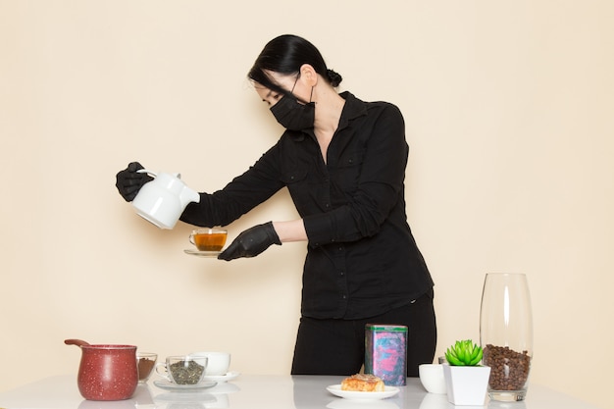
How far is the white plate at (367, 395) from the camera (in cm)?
145.8
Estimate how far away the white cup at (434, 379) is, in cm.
158.2
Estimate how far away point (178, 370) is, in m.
1.583
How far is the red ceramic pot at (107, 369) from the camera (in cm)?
146.9
